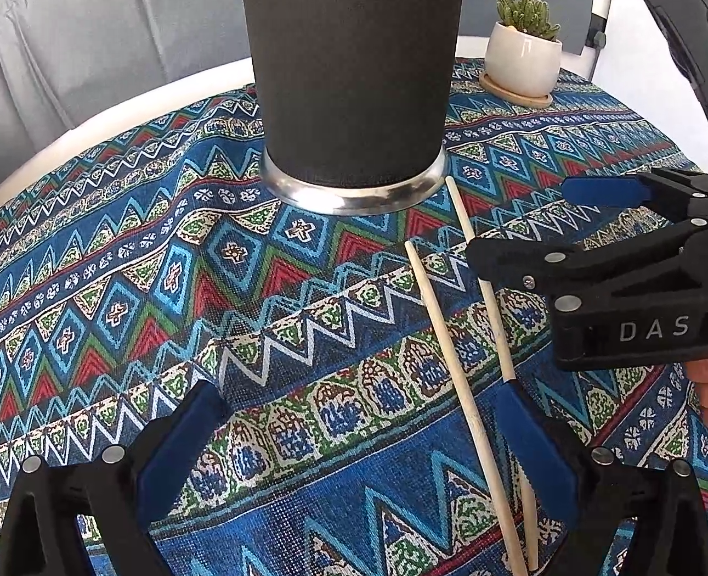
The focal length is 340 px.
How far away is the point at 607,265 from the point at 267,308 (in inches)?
4.92

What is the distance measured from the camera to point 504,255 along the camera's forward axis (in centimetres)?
11.6

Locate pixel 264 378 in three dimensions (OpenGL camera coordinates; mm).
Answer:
(-33, -33, -119)

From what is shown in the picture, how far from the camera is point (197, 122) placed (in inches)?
9.23

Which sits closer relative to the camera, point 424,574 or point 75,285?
point 424,574

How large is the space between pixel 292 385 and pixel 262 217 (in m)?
0.092

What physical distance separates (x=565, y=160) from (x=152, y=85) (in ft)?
1.455

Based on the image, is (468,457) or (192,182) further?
(192,182)

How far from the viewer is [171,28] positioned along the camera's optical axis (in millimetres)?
257

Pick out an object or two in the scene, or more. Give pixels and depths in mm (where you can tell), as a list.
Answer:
- tall black cup (351, 68): 114 mm
- patterned tablecloth (83, 316): 134 mm
- grey upholstered backrest (83, 41)

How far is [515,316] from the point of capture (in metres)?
0.133

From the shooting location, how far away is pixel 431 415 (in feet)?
0.364

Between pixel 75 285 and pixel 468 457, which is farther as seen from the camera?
pixel 75 285

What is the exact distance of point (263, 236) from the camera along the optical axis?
0.160 metres

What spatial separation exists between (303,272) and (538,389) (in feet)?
0.362

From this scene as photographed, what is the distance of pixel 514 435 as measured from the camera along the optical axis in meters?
0.090

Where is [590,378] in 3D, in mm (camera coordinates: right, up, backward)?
(101, -38, -115)

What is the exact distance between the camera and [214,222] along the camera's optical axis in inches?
6.21
